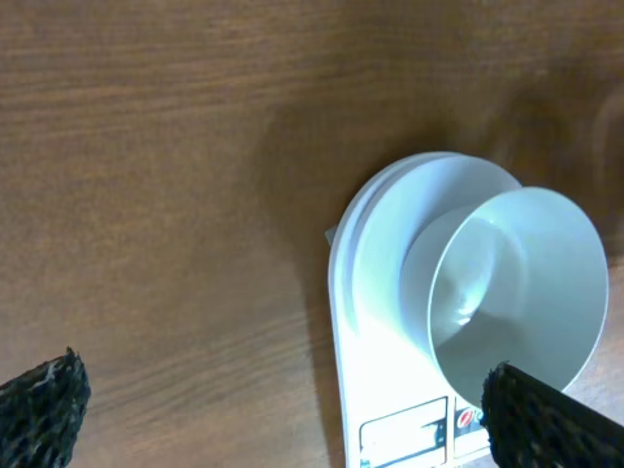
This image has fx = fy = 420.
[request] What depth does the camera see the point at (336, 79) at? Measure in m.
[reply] It's 0.267 m away.
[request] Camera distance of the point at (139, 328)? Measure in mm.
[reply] Approximately 237 mm.
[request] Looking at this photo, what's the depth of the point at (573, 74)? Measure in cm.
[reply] Maybe 33.5 cm.
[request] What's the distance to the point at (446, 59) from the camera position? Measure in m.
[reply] Depth: 0.294 m.
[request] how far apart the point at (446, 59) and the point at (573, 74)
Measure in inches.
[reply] Around 4.7 in, point to point.
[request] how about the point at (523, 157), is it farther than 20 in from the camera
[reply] no
